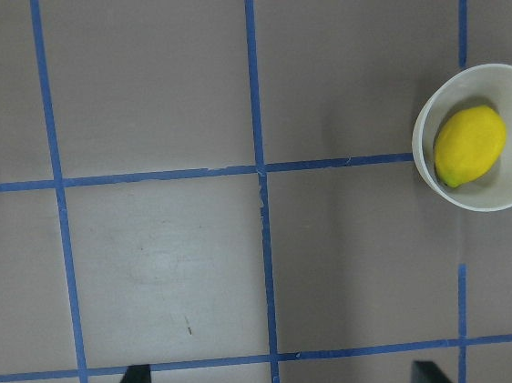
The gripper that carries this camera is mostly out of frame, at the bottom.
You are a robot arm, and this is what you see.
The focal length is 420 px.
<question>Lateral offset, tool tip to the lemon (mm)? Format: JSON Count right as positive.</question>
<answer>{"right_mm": 221}</answer>
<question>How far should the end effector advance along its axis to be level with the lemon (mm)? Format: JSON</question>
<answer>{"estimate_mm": 297}</answer>
